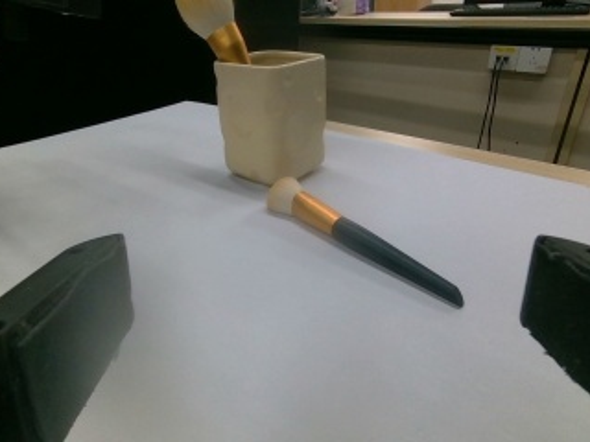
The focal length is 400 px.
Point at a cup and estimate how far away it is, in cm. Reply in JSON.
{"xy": [271, 93], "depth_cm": 32.4}
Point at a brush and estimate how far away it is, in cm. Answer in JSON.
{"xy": [290, 201], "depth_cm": 31.5}
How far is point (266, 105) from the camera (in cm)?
32.9
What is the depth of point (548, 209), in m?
0.32
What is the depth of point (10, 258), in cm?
28.6
